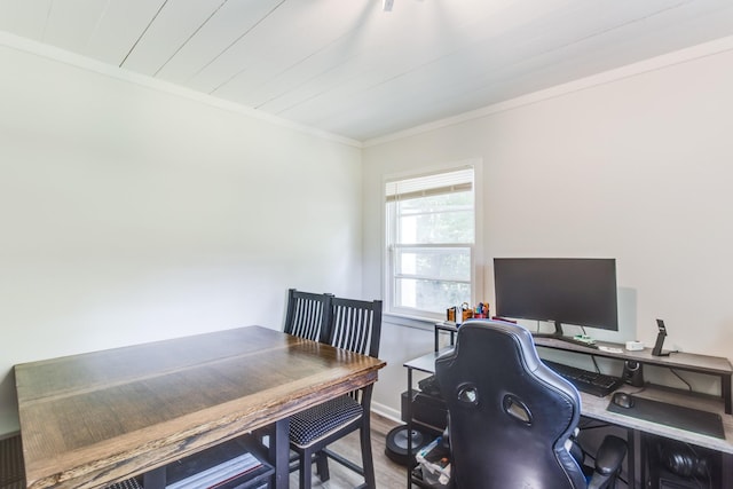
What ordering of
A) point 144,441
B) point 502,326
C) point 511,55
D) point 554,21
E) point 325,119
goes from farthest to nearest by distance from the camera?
1. point 325,119
2. point 511,55
3. point 554,21
4. point 502,326
5. point 144,441

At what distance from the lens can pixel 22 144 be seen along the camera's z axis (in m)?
1.76

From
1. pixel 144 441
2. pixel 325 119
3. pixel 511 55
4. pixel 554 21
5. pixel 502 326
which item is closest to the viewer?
pixel 144 441

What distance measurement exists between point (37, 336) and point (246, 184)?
56.1 inches

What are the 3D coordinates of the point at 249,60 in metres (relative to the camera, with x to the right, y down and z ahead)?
(-0.63, -0.99, 1.93)

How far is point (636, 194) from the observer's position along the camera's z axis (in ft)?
6.46

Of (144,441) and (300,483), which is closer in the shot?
(144,441)

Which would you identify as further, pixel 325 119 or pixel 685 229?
pixel 325 119

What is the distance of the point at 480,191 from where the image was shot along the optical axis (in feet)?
8.52

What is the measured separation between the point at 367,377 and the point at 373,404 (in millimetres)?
1633

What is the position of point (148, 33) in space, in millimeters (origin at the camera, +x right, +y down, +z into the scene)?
(-1034, -999, 1708)

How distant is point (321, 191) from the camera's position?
3.10 m

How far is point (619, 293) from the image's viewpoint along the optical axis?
201 cm

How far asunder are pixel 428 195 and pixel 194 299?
190 centimetres

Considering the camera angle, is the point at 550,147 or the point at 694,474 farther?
the point at 550,147

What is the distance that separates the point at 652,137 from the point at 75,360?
125 inches

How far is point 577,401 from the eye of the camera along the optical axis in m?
1.21

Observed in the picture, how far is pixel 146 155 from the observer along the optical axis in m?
2.13

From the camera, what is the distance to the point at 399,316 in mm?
3051

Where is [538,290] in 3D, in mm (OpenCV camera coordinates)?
(1007, 268, 2105)

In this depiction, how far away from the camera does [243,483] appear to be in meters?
1.38

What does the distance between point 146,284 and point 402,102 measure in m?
2.00

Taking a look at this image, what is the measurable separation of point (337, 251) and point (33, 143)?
207 cm
